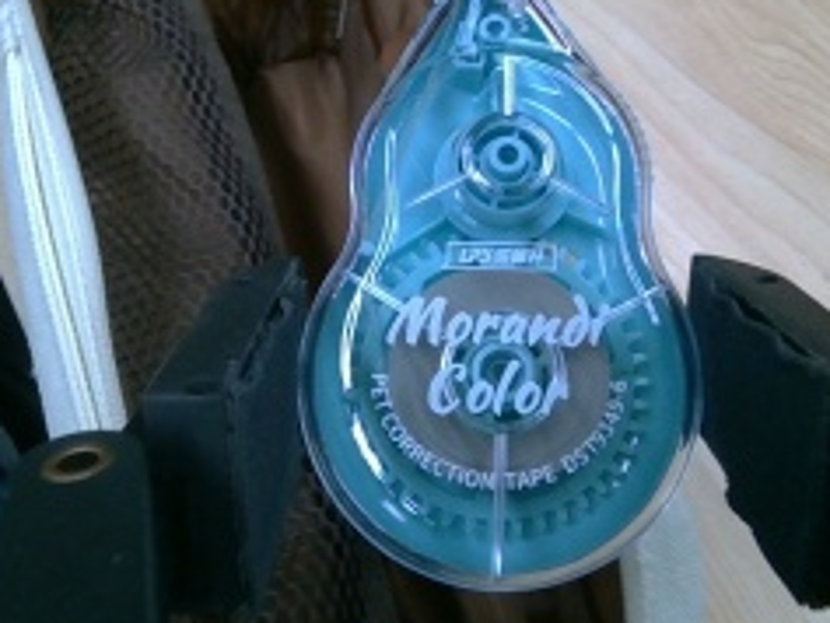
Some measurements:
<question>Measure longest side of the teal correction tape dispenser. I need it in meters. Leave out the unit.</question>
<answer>0.061</answer>
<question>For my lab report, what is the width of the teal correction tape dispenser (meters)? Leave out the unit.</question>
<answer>0.038</answer>
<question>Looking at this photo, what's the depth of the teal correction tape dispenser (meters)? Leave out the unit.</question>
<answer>0.080</answer>
